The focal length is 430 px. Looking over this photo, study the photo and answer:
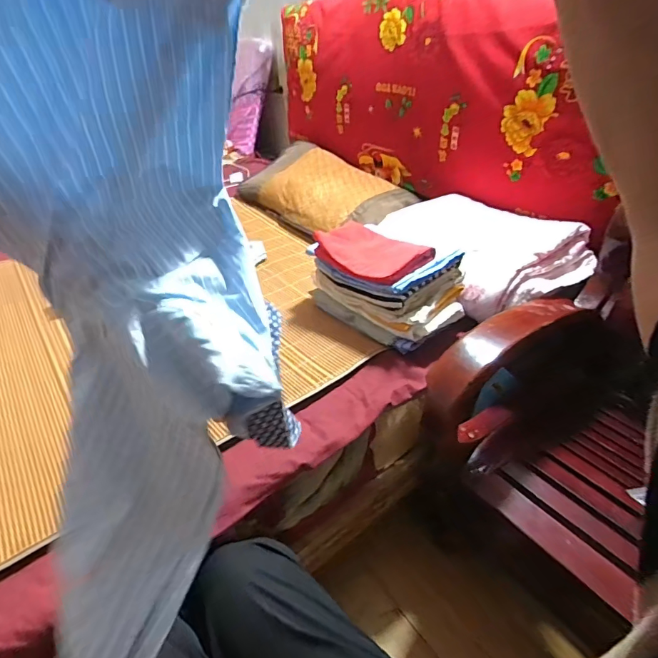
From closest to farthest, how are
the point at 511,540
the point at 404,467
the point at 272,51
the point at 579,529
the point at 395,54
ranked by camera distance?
the point at 579,529 < the point at 511,540 < the point at 404,467 < the point at 395,54 < the point at 272,51

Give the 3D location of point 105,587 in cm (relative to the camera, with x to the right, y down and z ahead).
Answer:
(-17.2, 20.0, 33.2)

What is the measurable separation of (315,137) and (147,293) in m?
1.443

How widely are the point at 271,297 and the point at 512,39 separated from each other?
0.811 metres

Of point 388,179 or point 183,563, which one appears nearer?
point 183,563

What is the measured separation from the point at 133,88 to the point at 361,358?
58.9cm

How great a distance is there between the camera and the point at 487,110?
1.063 m

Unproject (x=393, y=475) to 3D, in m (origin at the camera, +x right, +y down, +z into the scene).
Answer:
(0.122, 0.278, 0.817)

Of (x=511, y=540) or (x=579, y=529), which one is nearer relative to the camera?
(x=579, y=529)

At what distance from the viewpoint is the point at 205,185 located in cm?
41.1

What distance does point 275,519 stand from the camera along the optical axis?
2.231 feet

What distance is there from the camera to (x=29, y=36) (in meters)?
0.261

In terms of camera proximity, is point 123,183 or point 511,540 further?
point 511,540

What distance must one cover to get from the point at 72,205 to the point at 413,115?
1.145 m

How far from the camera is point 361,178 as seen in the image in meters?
1.407

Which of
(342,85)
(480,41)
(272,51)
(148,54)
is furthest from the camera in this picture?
(272,51)

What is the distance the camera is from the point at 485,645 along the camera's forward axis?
0.784 meters

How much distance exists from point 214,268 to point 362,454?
46.4 cm

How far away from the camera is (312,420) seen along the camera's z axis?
71.1 centimetres

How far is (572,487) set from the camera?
727 mm

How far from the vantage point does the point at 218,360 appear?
29.8cm

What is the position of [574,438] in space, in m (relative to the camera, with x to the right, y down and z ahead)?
(0.464, 0.207, 0.814)

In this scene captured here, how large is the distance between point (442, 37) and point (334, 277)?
73.1 centimetres
